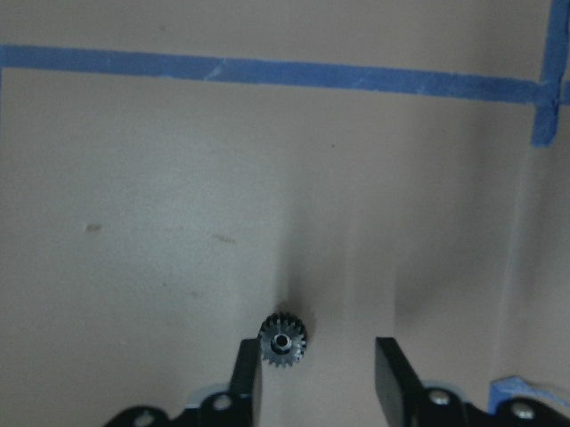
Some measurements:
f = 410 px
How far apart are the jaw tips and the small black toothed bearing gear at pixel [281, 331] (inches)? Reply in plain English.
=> The small black toothed bearing gear at pixel [281, 331] lies roughly 0.9 inches from the fingertips.
